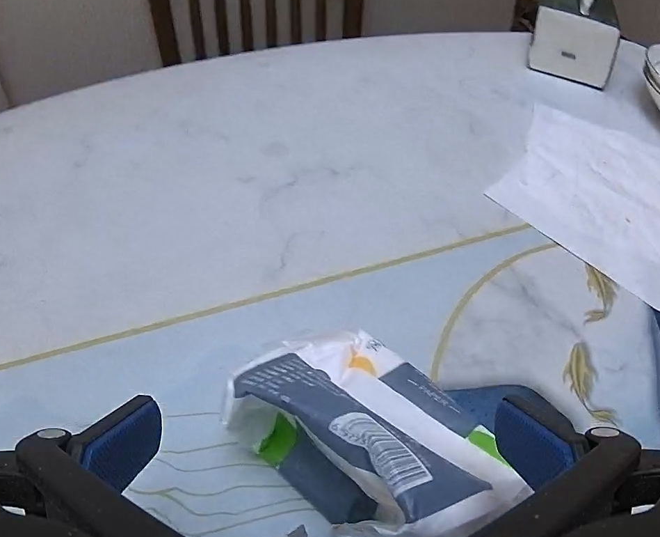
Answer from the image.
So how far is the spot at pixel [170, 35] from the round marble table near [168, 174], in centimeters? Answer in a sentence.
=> distance from the spot at pixel [170, 35] to the round marble table near [168, 174] is roughly 79.5 cm
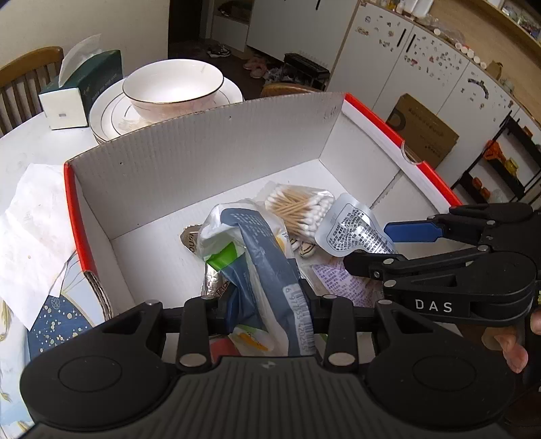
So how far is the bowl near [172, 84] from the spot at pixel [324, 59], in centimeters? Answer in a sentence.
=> distance from the bowl near [172, 84] to the spot at pixel [324, 59] is roughly 179.7 cm
